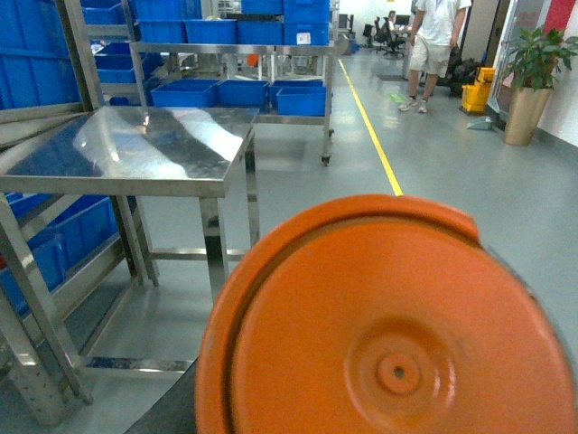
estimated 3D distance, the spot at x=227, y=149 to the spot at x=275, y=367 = 84.6 cm
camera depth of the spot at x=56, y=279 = 116.3 cm
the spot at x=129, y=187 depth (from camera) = 72.5 cm
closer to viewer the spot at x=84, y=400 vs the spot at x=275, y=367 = The spot at x=275, y=367
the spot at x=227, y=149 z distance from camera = 88.4 cm
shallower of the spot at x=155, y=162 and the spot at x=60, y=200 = The spot at x=155, y=162
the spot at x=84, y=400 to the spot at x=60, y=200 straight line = 63.6 cm
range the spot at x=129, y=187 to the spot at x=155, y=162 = 10.3 cm
